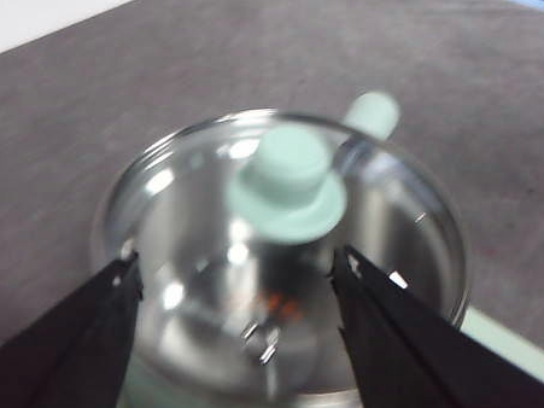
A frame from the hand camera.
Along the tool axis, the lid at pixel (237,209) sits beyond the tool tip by 10 cm.
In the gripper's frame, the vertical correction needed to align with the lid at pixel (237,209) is 4 cm down.
